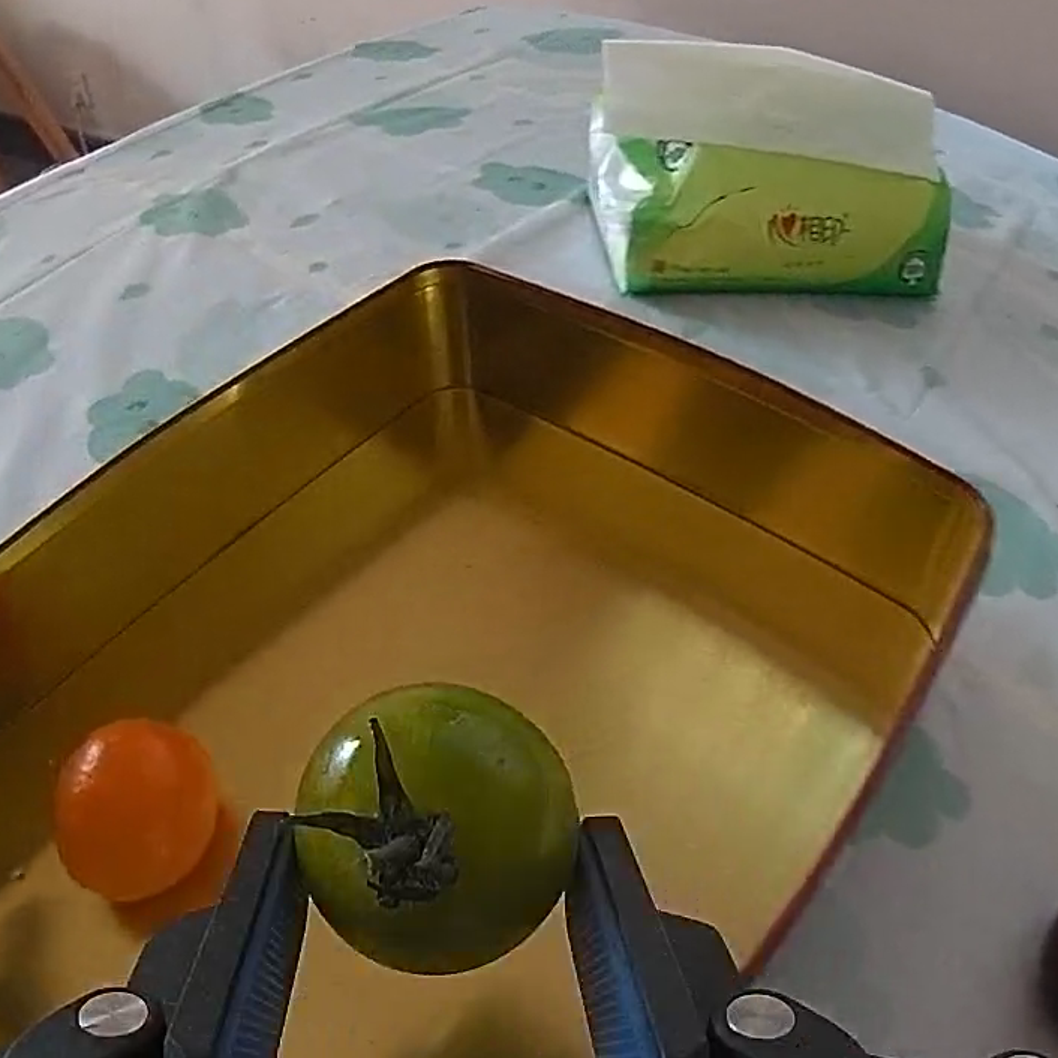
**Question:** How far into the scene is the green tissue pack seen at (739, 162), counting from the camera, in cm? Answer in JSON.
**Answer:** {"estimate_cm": 28.9}

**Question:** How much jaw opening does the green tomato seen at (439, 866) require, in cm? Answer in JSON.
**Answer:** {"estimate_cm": 3.4}

